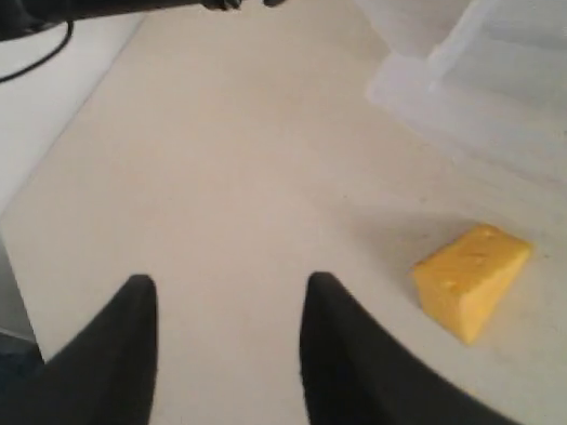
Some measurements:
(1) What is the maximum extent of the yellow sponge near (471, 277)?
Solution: close to 71 millimeters
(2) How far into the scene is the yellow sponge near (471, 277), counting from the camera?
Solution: About 301 millimeters from the camera.
